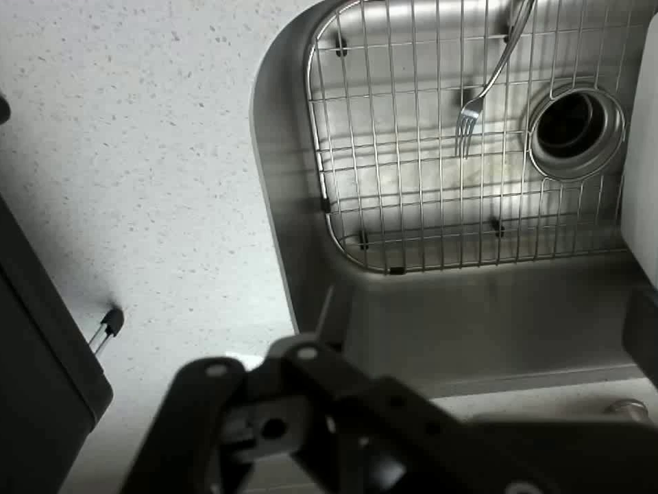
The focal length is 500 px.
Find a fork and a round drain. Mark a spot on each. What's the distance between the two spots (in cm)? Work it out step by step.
Fork: at (471, 110), depth ≈ 60.7 cm
Round drain: at (574, 138), depth ≈ 64.6 cm
Gap across the image ≈ 14.1 cm
Depth gap = 64.6 − 60.7 = 3.9 cm
Distance = √(gap across the image² + depth gap²) = √(14.1² + 3.9²) = 14.6 cm
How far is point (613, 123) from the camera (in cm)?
62.7
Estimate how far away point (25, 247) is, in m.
0.35
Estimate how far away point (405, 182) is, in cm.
65.8
